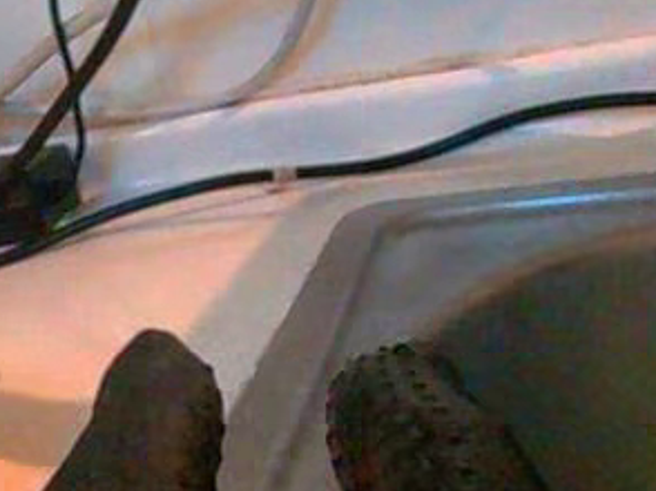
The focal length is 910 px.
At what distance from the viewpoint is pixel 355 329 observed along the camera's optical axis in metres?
0.26

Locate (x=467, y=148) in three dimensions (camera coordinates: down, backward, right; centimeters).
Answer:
(-4.1, -39.6, 5.8)

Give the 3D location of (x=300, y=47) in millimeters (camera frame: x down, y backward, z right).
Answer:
(-88, -407, -14)

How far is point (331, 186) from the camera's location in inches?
15.71

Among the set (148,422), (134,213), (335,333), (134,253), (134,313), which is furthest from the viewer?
(134,213)

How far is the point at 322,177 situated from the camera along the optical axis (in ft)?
1.33

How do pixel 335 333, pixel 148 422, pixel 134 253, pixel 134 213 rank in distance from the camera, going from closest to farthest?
pixel 148 422 < pixel 335 333 < pixel 134 253 < pixel 134 213

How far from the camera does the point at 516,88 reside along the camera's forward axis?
390 millimetres

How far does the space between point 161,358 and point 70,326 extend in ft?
0.75

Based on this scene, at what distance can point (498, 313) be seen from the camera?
0.913ft

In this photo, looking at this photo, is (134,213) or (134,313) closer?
(134,313)

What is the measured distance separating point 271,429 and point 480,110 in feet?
0.71

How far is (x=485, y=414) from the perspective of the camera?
0.09m

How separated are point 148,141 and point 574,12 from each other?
0.20 m

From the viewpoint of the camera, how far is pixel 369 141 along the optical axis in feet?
1.33

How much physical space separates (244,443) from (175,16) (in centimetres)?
24.9

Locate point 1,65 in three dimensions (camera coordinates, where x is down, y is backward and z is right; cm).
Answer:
(-9.0, -43.4, -16.3)

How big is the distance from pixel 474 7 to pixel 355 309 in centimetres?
16.8

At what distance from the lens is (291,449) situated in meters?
0.21

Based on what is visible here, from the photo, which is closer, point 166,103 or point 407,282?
point 407,282

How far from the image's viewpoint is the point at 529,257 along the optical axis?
0.29m

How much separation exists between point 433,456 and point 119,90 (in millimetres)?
378
